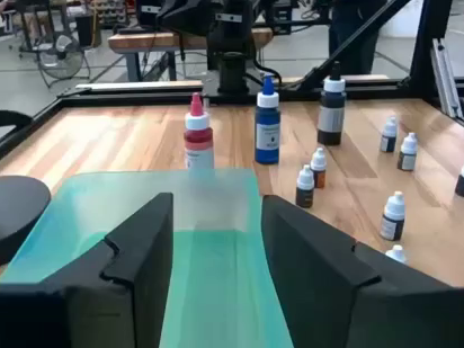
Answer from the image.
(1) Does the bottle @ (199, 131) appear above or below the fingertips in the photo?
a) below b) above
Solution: b) above
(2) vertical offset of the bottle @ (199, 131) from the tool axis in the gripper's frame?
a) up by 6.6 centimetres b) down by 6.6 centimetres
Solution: b) down by 6.6 centimetres
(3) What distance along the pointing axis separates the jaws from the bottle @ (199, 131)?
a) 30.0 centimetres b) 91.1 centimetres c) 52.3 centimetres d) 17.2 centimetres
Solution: a) 30.0 centimetres
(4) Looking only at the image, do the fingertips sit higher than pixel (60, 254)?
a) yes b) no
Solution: a) yes
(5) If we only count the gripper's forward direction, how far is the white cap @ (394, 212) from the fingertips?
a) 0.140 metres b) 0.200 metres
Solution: b) 0.200 metres
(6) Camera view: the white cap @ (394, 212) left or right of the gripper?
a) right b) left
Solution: a) right
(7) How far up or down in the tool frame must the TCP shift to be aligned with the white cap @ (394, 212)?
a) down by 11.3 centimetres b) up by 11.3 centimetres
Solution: a) down by 11.3 centimetres
